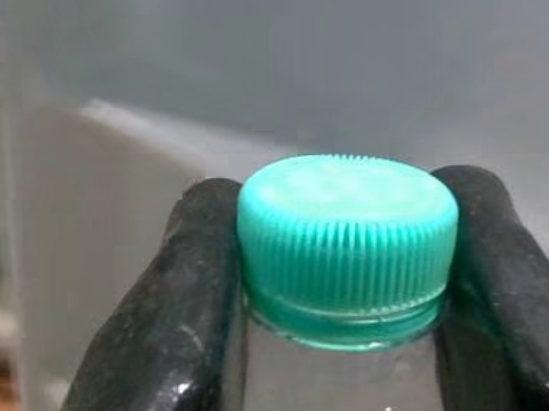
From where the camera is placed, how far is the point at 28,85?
0.291 metres

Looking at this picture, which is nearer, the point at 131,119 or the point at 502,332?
the point at 502,332

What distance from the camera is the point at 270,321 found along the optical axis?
7.5 cm

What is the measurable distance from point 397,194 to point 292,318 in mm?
21

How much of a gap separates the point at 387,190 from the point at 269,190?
0.016 metres

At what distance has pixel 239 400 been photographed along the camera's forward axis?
0.074 m

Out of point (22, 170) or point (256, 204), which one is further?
point (22, 170)

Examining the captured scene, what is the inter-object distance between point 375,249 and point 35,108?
267 millimetres

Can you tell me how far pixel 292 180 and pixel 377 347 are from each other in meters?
0.025

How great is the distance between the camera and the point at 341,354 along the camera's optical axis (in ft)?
0.249

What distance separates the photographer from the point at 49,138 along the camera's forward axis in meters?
0.298

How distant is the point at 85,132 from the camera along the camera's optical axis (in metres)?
0.285

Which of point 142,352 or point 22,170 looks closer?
point 142,352

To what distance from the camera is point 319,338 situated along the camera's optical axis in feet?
0.243

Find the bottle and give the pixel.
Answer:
[344, 408]

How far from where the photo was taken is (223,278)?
2.73 inches

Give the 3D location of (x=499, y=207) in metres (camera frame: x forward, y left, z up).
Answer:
(0.077, -0.030, 0.000)

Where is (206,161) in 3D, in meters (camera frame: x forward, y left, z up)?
(0.260, 0.031, 0.020)
